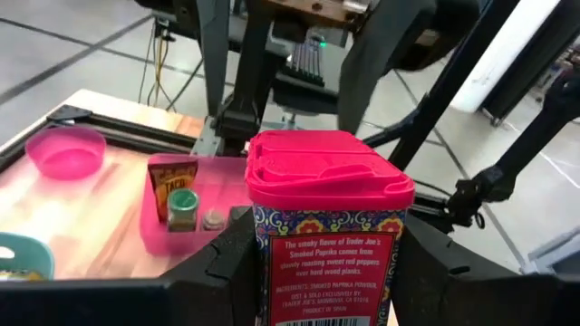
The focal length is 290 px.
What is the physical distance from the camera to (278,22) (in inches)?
7.08

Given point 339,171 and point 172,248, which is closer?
point 339,171

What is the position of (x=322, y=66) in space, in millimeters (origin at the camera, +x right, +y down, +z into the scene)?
(116, -387, 1142)

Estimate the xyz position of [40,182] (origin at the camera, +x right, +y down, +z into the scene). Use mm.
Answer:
(-439, 29, 505)

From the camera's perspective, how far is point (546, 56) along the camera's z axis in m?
3.41

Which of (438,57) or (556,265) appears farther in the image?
(556,265)

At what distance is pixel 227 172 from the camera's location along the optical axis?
2.034 ft

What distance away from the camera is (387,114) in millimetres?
3339

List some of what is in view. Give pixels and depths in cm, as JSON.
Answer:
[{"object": "red-lidded spice tin", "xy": [328, 225], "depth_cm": 7.5}]

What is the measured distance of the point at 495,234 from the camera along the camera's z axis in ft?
7.23

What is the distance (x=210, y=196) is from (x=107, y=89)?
7.021 ft

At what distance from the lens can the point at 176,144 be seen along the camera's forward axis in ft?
2.20

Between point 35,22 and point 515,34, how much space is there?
5.04 m

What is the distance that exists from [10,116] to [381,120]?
3011 mm

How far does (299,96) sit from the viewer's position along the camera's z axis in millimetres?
1057

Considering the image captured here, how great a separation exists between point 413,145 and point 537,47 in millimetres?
4162

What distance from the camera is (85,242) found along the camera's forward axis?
0.45 m
